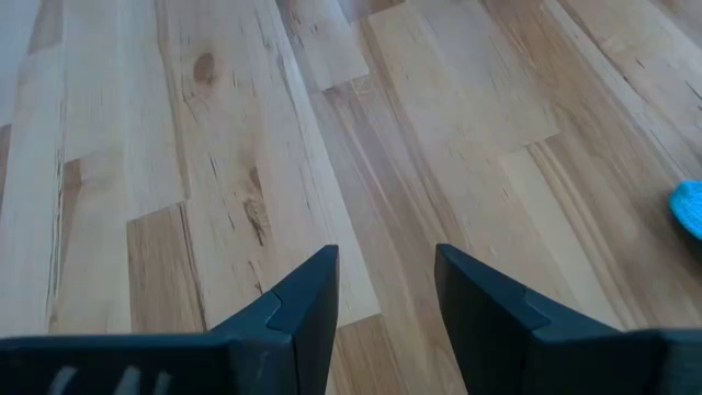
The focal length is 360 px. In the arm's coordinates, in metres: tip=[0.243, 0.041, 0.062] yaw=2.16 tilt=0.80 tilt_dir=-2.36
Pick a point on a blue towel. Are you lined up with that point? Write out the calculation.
Blue towel: at (686, 198)
Going straight down, the gripper lands at: (406, 297)
Offset right in the picture ≈ 0.132 m
Offset up in the picture ≈ 0.041 m
Picture right, in the arm's axes = (cos(yaw), sin(yaw)) = (cos(2.16), sin(2.16)) = (-0.556, 0.831)
Picture up, in the arm's axes = (-sin(yaw), cos(yaw)) = (-0.831, -0.556)
Move = offset right × picture right + offset up × picture up = 0.132 × (-0.556, 0.831) + 0.041 × (-0.831, -0.556) = (-0.107, 0.087) m
Goal = tip + move = (0.243, 0.041) + (-0.107, 0.087) = (0.136, 0.128) m
Length of the move = √((-0.107)² + 0.087²) = 0.138 m
Lined up (within 0.02 m)? 0.138 ≥ 0.02, so no
